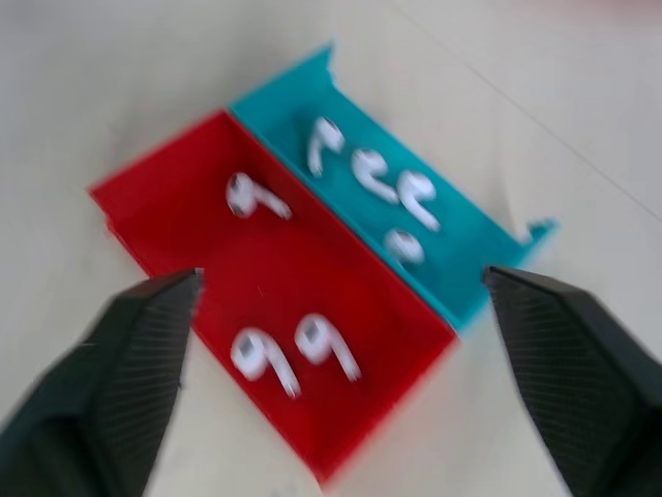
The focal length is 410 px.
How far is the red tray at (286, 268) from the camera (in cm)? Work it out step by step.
True size ≈ 9.1 cm
Edges: (203, 340), (341, 223)
Apparent size = sqrt((341 - 203)^2 + (340 - 223)^2) = 181 px
Depth = focal length * true size / apparent size = 410 * 9.1 / 181 = 20.6 cm
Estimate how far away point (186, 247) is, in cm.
22.5
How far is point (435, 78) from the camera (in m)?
0.30
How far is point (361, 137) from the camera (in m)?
0.27
